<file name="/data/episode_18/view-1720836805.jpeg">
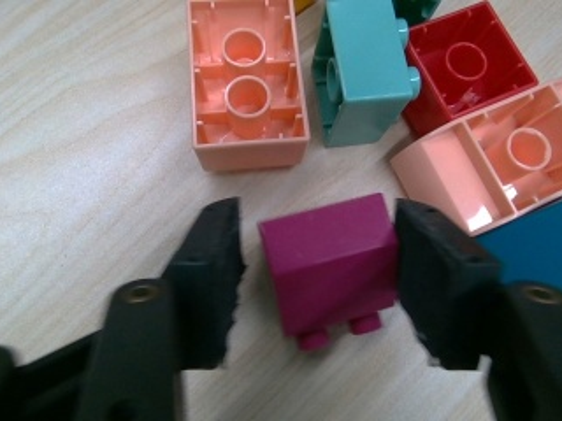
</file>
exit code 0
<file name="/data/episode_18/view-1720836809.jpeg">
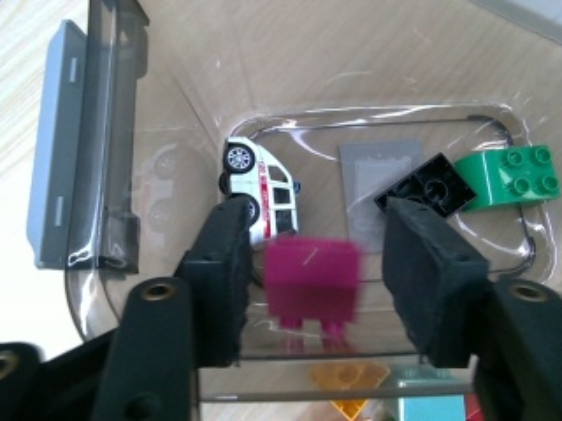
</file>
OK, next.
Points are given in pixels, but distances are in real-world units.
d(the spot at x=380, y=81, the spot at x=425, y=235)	200 millimeters.
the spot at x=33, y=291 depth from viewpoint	229 millimeters.
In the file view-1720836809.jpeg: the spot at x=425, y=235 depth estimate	83 millimeters.
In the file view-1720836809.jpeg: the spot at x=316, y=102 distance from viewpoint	254 millimeters.
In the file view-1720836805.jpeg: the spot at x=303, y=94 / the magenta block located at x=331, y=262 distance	50 millimeters.
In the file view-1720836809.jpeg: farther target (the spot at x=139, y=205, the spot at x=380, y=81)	The spot at x=380, y=81.
